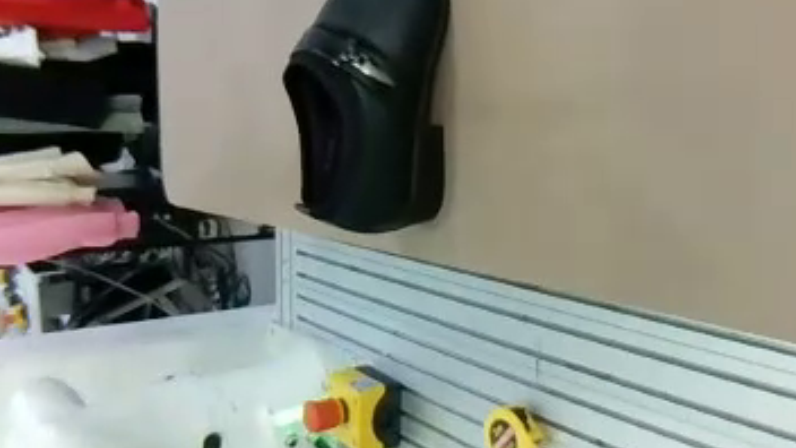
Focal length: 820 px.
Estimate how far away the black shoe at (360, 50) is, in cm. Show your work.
Physical size ~ 10.2 cm
Edges: (298, 48), (440, 53)
Apparent size = sqrt((440 - 298)**2 + (53 - 48)**2) = 142 px
Distance = focal length * physical size / apparent size = 820 * 10.2 / 142 = 58.9 cm
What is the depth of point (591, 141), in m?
0.484
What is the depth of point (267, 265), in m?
3.088
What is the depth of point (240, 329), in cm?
224.3
